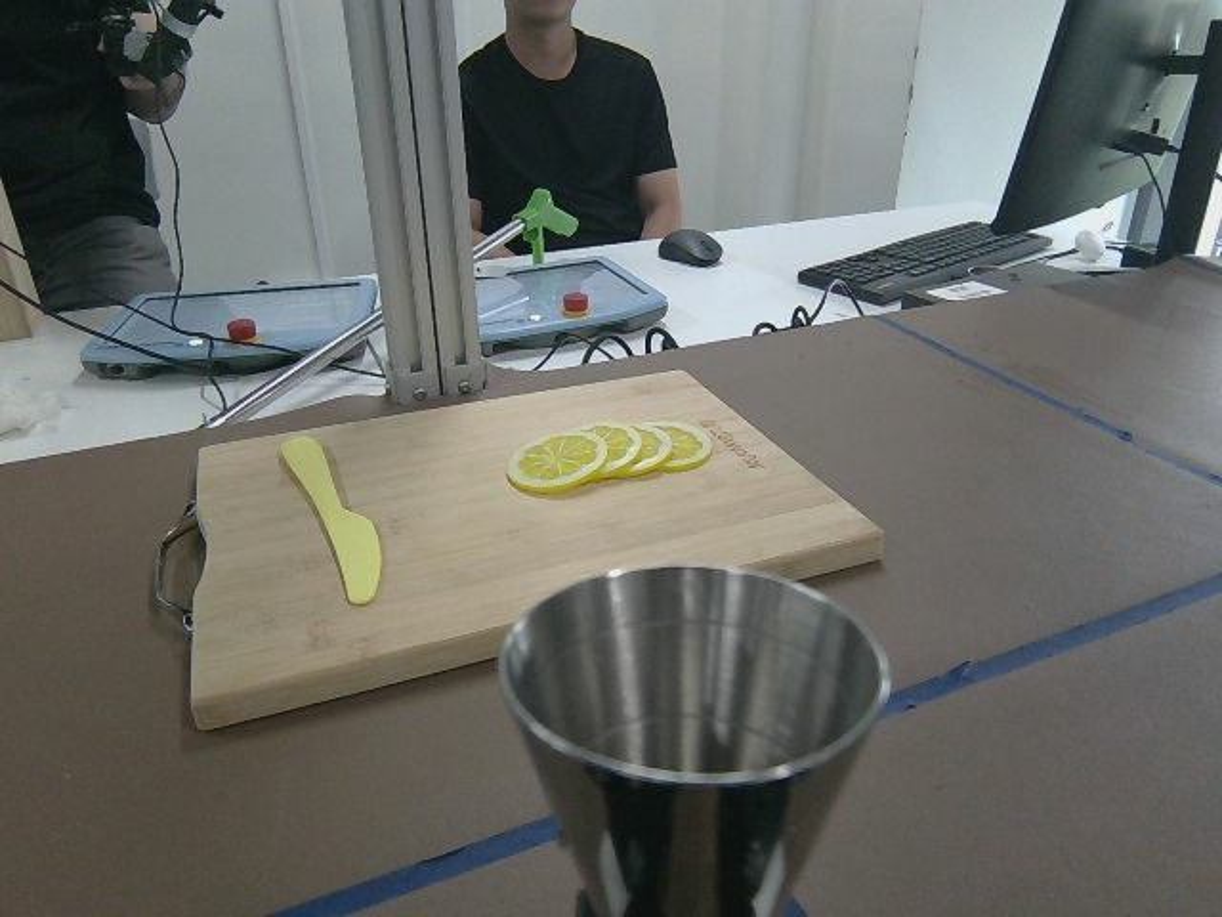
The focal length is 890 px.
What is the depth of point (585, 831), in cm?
10.5
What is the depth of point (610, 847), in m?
0.103
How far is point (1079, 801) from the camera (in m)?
0.326
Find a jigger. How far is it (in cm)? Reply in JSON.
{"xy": [697, 705], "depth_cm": 14.3}
